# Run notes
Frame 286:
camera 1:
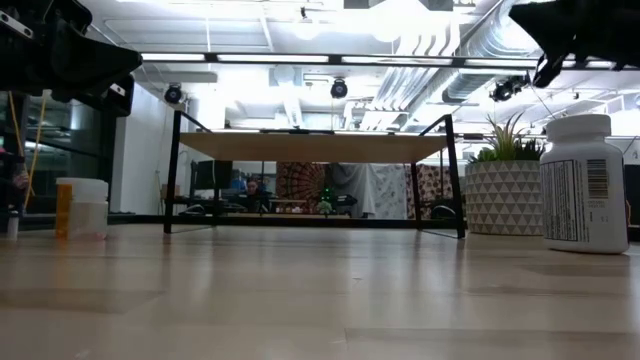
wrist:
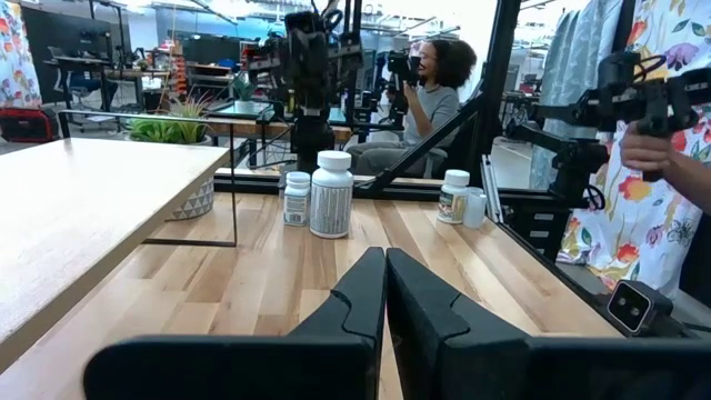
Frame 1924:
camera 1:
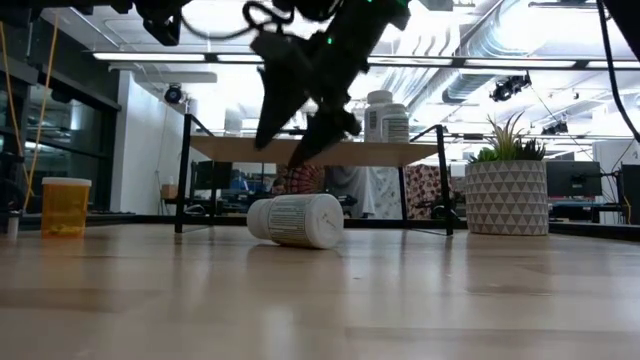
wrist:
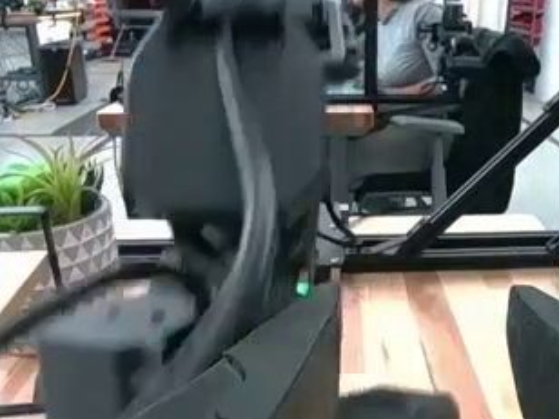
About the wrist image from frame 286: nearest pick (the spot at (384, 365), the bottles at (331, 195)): spot at (384, 365)
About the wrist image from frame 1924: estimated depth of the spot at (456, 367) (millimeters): 534
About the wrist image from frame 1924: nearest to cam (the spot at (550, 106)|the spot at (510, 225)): spot at (550, 106)
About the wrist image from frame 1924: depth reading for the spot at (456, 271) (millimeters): 708
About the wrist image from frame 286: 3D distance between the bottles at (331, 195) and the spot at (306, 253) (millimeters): 101
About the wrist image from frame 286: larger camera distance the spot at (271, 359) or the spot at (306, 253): spot at (306, 253)
